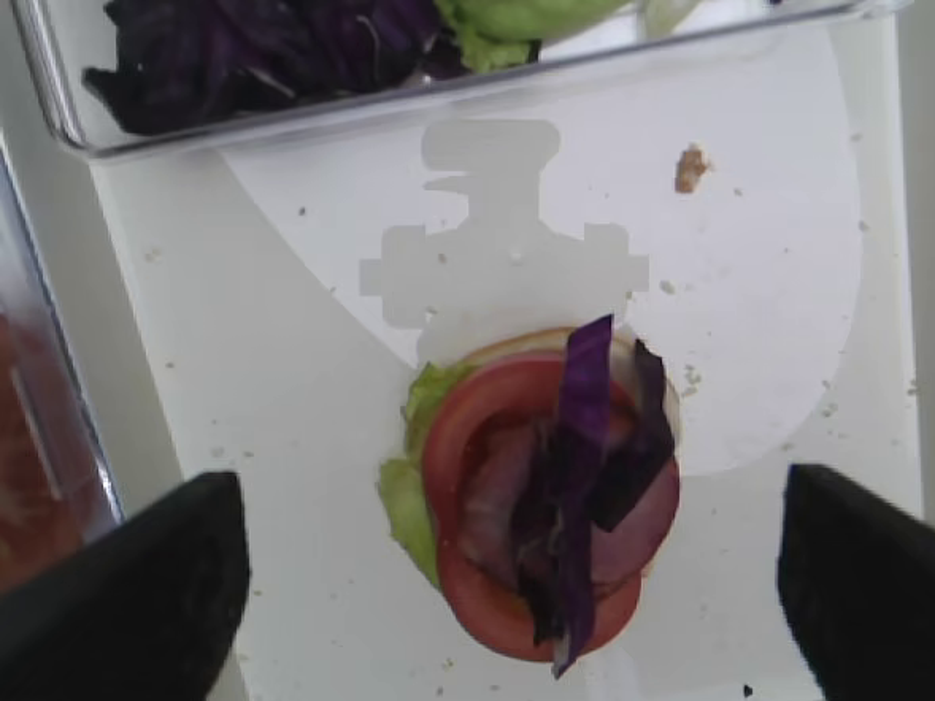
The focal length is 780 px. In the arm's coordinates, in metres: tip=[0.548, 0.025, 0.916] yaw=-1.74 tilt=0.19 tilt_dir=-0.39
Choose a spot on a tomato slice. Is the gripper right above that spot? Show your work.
Tomato slice: pixel (516, 387)
Going straight down, the gripper lands at: (495, 381)
Offset right in the picture ≈ 0.005 m
Offset up in the picture ≈ -0.001 m
Picture right, in the arm's axes = (cos(yaw), sin(yaw)) = (cos(-1.74), sin(-1.74)) = (-0.168, -0.986)
Picture up, in the arm's axes = (-sin(yaw), cos(yaw)) = (0.986, -0.168)
Move = offset right × picture right + offset up × picture up = 0.005 × (-0.168, -0.986) + (-0.001) × (0.986, -0.168) = (-0.002, -0.005) m
Target = tip + move = (0.548, 0.025) + (-0.002, -0.005) = (0.546, 0.020) m
Distance to move = √((-0.002)² + (-0.005)²) = 0.005 m
Lined up (within 0.02 m)? 0.005 < 0.02, so yes
